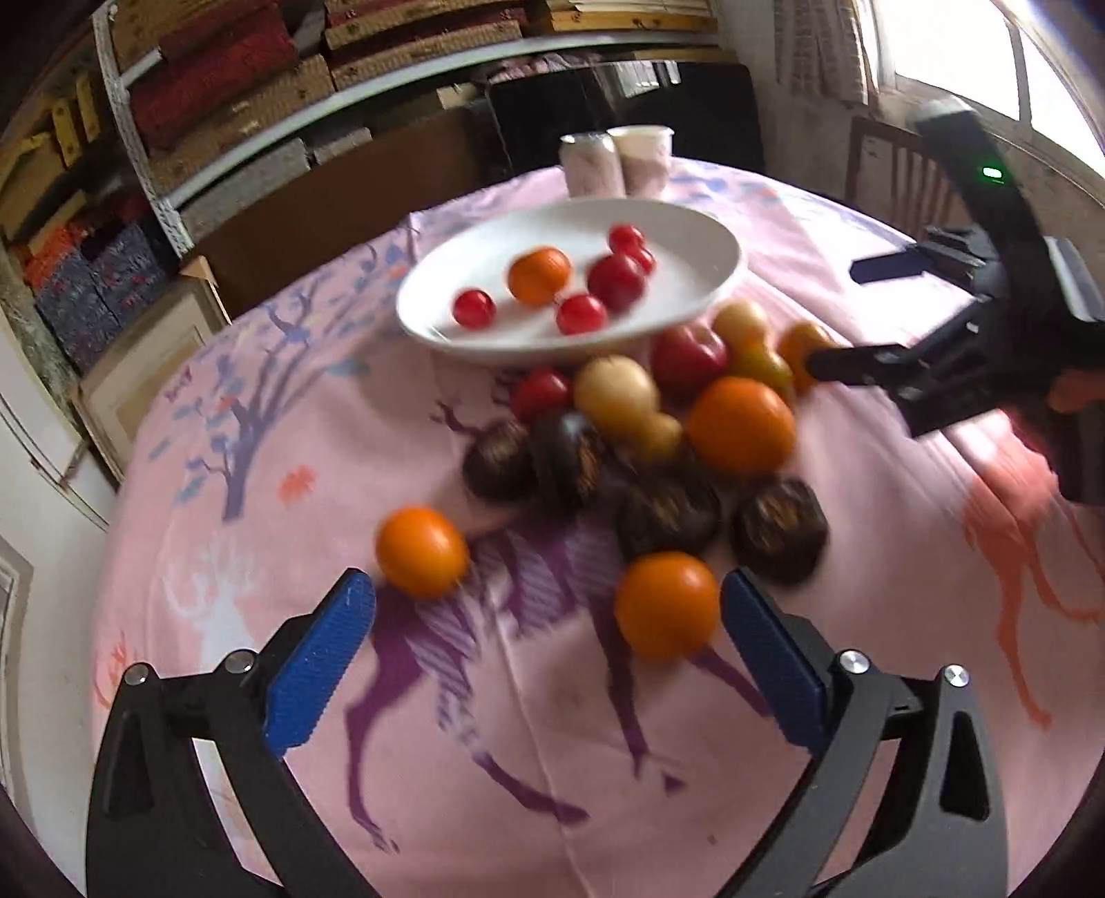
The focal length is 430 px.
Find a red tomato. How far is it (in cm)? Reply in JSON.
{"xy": [546, 391], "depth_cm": 20.7}
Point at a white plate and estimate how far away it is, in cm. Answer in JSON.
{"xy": [699, 260], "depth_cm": 28.5}
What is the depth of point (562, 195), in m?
0.476
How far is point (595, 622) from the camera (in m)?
0.154
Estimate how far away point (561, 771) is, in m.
0.118
